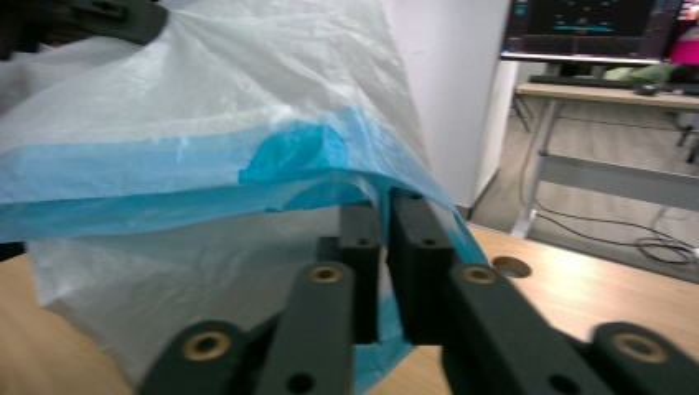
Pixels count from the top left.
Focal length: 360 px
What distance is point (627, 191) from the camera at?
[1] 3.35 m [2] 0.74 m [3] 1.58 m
[3]
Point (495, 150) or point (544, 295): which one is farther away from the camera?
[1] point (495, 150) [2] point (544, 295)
[1]
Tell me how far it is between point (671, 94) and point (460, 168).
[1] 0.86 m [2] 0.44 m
[1]
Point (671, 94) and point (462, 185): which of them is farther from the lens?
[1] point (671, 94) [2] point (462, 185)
[2]
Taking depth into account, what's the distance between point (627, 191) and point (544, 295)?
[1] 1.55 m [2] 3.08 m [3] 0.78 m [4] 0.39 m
[1]
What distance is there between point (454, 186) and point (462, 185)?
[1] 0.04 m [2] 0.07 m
[1]
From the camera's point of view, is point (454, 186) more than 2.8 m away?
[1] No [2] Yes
[1]
